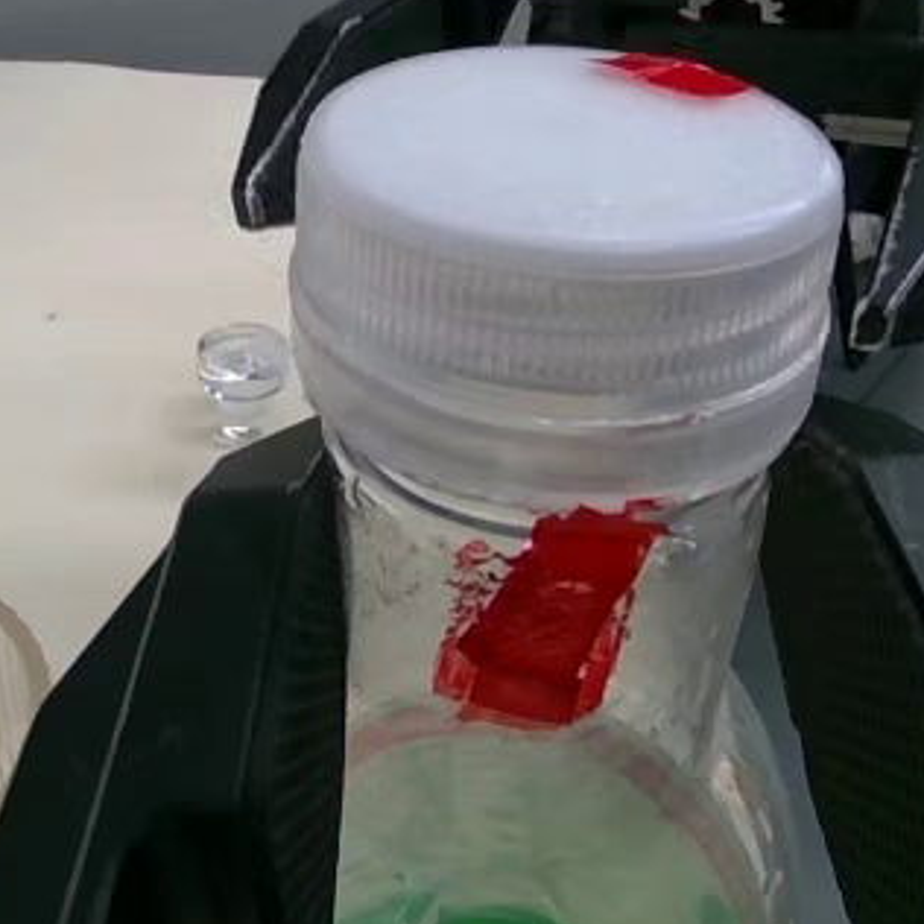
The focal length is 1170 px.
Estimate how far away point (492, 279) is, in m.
0.064
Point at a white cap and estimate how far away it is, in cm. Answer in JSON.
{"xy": [565, 261], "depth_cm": 6.3}
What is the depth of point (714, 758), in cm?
9.3
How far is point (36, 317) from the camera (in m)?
0.409
